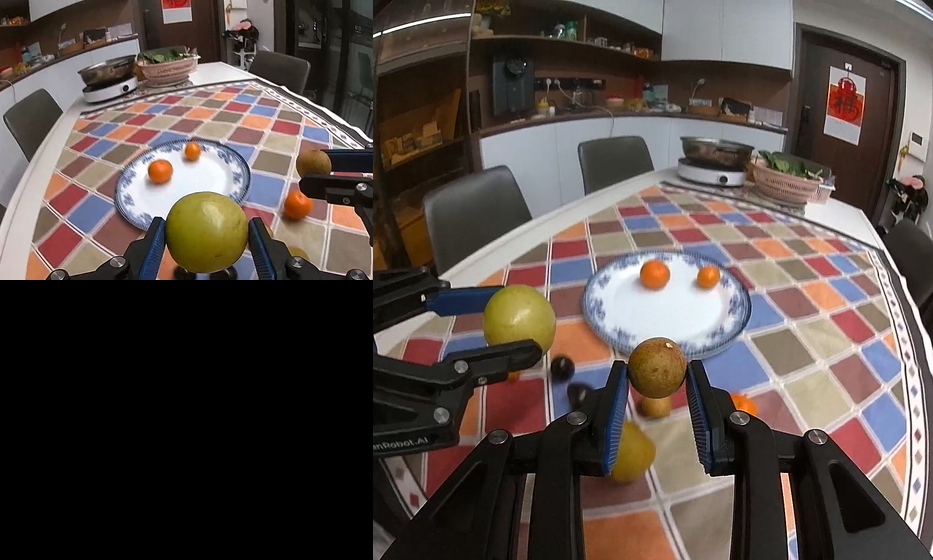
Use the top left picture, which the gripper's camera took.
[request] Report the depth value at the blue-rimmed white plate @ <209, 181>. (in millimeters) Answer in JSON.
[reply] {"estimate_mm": 337}
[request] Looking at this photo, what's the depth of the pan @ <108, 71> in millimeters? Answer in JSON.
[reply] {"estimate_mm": 681}
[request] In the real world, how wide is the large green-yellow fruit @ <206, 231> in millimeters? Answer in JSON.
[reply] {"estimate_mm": 42}
